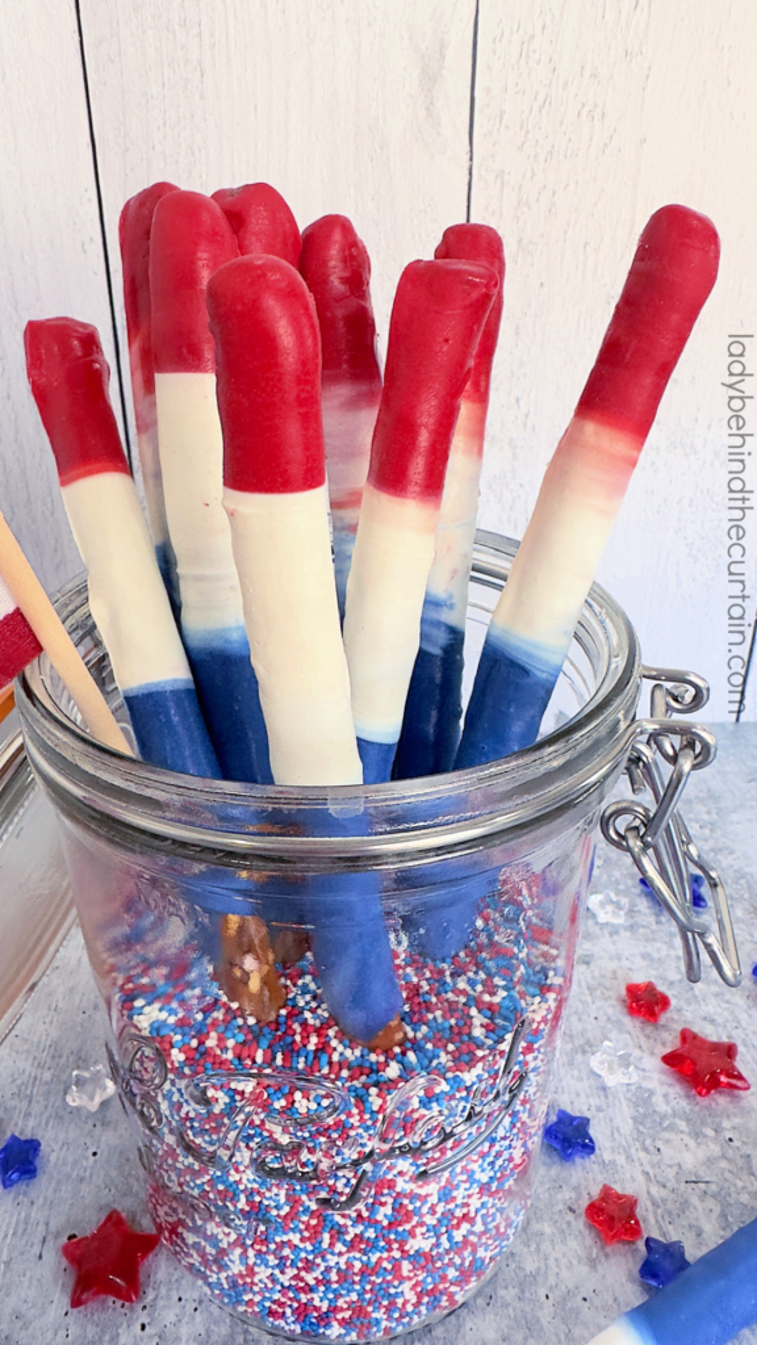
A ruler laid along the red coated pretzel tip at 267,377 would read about 3.6 centimeters.
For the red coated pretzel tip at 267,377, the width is 1.5 centimeters.
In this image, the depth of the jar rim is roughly 23.3 centimeters.
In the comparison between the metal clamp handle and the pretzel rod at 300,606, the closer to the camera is the pretzel rod.
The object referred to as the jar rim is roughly 10.3 centimeters long.
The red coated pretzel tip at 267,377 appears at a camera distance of 20.6 centimeters.
